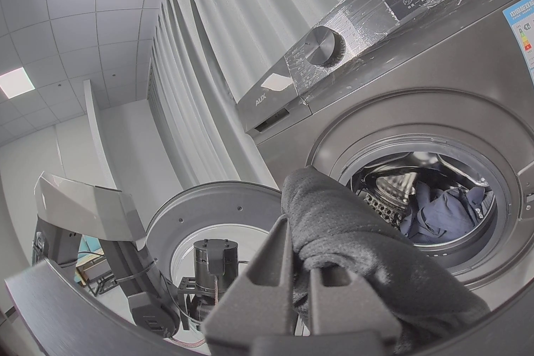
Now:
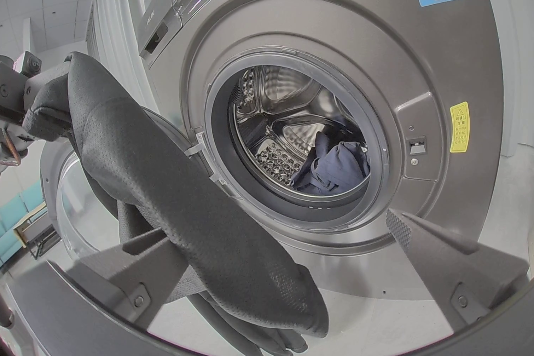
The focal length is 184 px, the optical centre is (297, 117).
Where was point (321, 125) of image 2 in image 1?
[415, 174]
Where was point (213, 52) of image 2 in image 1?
[348, 137]
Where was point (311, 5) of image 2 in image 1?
[458, 102]
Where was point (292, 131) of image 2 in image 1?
[387, 181]
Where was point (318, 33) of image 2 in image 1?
[462, 123]
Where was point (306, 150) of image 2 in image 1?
[404, 199]
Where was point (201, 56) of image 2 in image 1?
[333, 140]
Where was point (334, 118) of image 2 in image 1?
[428, 165]
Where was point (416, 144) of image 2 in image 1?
[530, 195]
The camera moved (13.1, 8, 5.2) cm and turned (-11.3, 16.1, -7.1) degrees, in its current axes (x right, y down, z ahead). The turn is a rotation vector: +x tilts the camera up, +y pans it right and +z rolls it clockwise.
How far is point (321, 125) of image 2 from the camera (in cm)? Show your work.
Same point in image 1: (415, 174)
Lens distortion: too large to triangulate
Depth ≈ 56.5 cm
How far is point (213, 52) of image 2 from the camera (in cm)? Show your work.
Same point in image 1: (348, 137)
Lens distortion: too large to triangulate
Depth ≈ 26.5 cm
